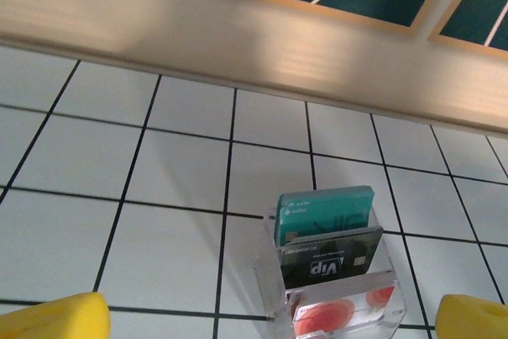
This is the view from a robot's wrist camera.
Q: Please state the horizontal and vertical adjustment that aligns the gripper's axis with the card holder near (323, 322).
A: right 1.6 in, down 5.2 in
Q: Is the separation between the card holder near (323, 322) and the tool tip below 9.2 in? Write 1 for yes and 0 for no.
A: 1
